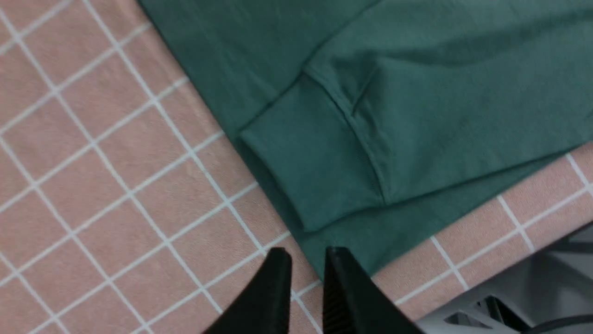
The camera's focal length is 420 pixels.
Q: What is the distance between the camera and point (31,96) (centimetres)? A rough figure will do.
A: The depth is 26 centimetres.
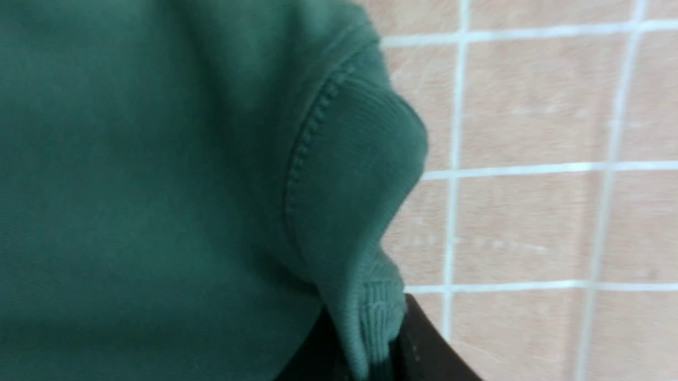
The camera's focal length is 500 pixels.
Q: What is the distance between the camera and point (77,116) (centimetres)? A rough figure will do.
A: The depth is 15 centimetres.
